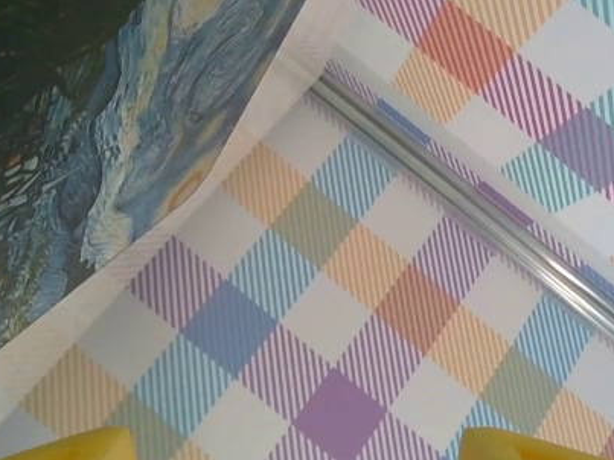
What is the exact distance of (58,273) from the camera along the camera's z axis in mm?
165

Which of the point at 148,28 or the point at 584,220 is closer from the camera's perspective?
the point at 148,28

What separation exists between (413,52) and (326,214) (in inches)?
9.40

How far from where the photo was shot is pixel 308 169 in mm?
825

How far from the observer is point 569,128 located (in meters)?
0.639

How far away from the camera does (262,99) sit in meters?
0.598

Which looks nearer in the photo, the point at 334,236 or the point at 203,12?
the point at 203,12

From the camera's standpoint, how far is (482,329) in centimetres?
81.5

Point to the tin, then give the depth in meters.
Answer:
(118, 63), 0.110 meters

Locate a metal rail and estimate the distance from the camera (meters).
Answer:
(544,261), 0.831 meters

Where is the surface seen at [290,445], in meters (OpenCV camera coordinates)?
(-0.021, 0.262, 0.723)

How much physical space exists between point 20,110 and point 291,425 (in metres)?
0.688

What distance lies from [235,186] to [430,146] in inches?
10.69

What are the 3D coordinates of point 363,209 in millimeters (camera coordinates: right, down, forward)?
(77, -28, 826)

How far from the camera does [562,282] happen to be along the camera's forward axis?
835mm

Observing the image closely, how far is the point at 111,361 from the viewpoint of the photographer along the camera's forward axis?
70.3 cm

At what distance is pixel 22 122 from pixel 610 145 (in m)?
0.643

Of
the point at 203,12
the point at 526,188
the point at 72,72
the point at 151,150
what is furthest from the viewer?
the point at 526,188

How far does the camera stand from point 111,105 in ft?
0.394
